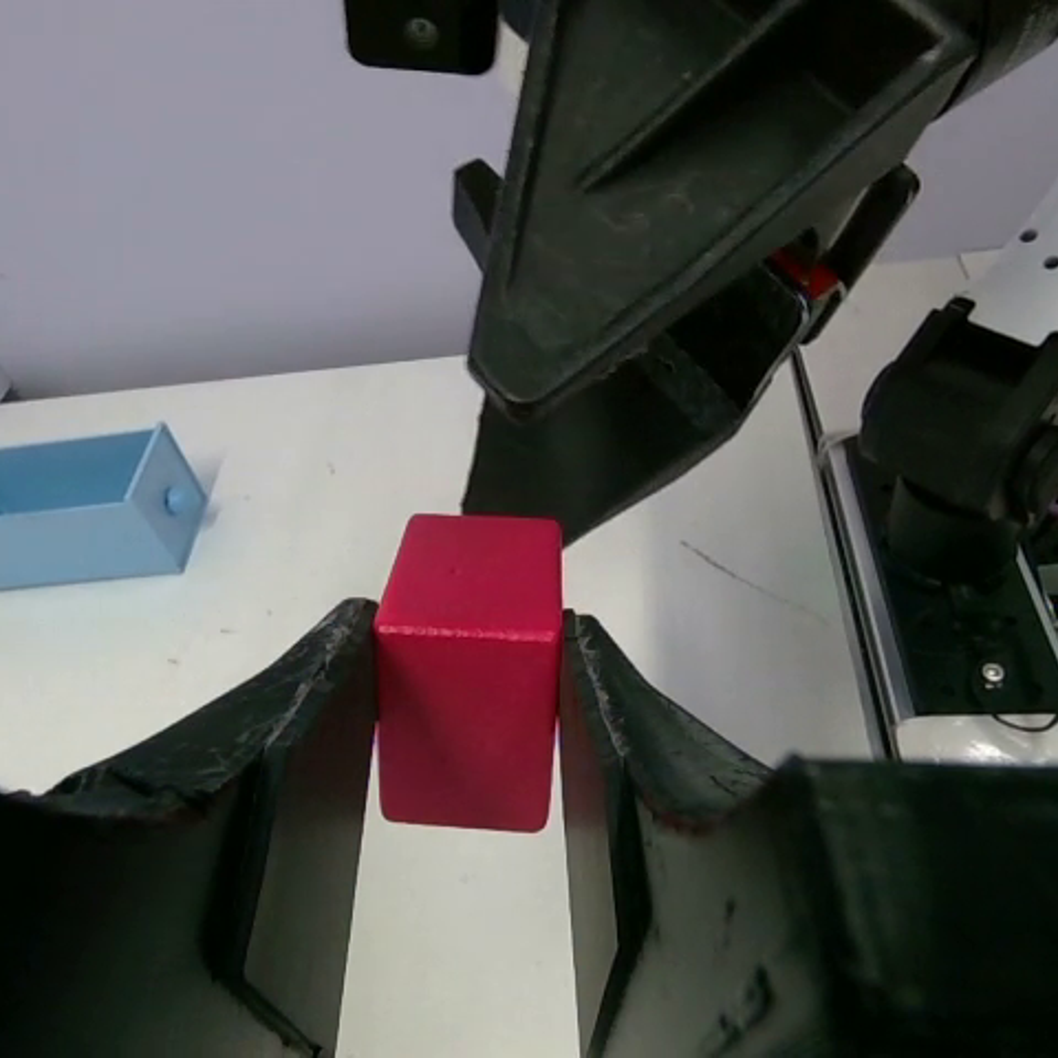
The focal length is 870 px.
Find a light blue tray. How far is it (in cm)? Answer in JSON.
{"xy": [98, 516], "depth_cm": 54.9}
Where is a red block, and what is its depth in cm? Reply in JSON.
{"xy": [470, 607], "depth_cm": 13.9}
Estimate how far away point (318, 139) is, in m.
0.627
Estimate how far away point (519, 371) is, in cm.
11.5
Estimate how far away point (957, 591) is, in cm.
45.7
